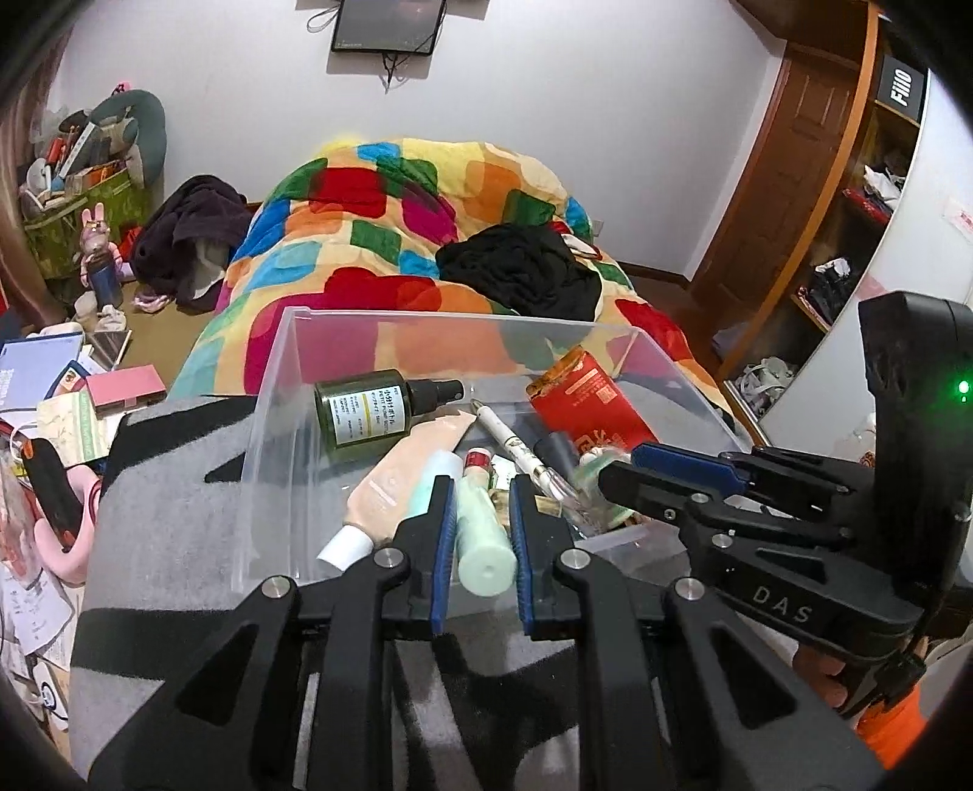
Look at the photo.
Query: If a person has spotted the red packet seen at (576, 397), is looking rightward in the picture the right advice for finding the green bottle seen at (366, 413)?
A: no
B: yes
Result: A
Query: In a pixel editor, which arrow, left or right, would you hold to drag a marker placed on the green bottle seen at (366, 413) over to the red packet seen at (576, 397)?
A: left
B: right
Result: B
